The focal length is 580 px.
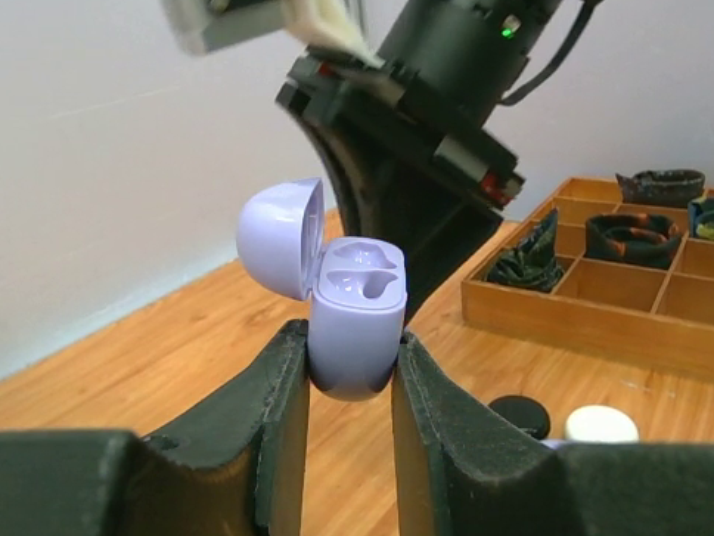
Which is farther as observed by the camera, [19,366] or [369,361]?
[19,366]

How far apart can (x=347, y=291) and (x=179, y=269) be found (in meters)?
0.692

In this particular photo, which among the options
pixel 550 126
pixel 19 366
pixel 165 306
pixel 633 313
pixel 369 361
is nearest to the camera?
pixel 369 361

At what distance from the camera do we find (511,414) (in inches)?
16.97

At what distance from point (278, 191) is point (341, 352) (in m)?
0.039

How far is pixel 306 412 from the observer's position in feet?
0.290

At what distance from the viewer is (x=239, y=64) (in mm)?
789

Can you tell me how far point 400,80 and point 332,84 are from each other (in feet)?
0.091

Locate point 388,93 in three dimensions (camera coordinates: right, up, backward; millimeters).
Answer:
(11, 63, -209)

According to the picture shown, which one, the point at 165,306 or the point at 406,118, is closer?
the point at 406,118

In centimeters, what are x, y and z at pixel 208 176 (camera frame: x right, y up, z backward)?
(-20.3, 12.5, -78.6)

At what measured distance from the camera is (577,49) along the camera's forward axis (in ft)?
2.481

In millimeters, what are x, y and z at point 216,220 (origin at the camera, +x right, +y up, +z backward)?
(-198, 66, -809)

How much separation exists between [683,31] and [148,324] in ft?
2.355

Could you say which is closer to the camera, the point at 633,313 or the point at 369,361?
the point at 369,361

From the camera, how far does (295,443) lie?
75 mm

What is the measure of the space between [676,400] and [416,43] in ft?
1.215

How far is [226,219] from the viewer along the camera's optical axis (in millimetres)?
823

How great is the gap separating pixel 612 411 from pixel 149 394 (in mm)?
401

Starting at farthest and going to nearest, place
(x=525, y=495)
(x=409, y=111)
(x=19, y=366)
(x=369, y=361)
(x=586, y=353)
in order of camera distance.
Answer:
(x=19, y=366)
(x=586, y=353)
(x=409, y=111)
(x=369, y=361)
(x=525, y=495)

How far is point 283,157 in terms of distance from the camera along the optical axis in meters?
0.888

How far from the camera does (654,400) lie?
1.487 ft

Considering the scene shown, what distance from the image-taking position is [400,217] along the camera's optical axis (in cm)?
25.1
